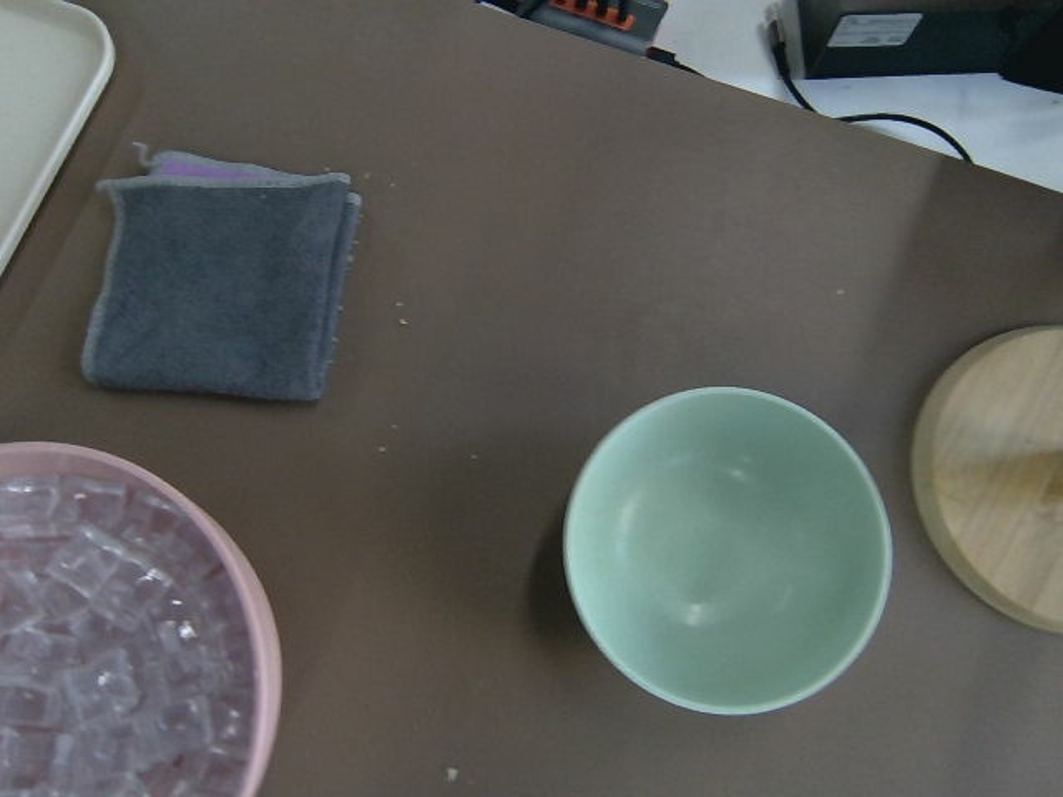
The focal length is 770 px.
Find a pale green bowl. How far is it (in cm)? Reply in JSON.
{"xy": [728, 552], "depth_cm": 36.6}
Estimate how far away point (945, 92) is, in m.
0.525
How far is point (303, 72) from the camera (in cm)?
43.8
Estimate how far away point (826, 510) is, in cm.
33.9
